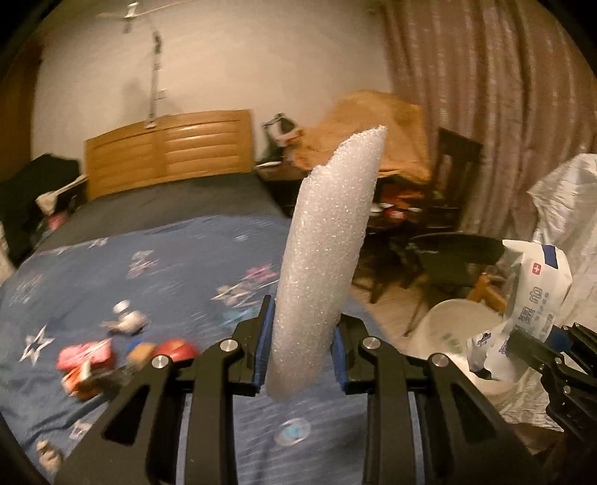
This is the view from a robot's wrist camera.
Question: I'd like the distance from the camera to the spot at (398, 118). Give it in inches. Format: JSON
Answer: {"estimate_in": 52.8}

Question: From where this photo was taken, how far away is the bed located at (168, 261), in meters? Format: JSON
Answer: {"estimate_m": 0.601}

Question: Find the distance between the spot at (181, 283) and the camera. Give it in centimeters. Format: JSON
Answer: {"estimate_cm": 51.0}

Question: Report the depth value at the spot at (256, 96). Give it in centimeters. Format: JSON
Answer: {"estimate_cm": 161.5}

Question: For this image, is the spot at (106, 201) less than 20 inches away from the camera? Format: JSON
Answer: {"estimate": false}

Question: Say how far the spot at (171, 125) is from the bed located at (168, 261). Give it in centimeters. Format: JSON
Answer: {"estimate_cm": 147.8}

